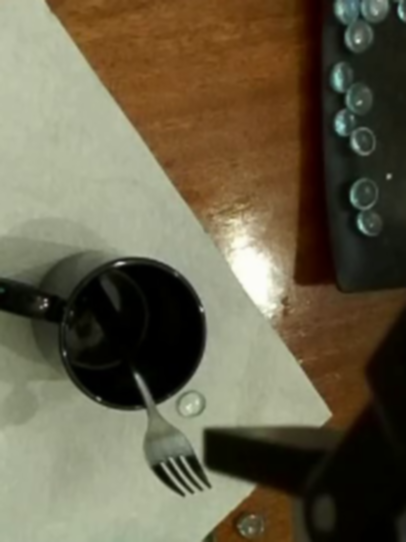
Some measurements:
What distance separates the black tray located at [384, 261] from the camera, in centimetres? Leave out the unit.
61.4

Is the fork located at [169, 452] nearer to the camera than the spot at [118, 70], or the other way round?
fork located at [169, 452]

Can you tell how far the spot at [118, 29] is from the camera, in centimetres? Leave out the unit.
56.0

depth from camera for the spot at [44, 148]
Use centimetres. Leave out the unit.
54.7

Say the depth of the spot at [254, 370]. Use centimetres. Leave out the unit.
60.3

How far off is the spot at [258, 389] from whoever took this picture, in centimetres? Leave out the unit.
60.5

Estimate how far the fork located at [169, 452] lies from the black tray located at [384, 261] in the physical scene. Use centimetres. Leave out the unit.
23.3

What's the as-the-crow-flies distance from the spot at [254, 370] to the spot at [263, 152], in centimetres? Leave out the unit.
14.4

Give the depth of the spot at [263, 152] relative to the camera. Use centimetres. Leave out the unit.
59.8

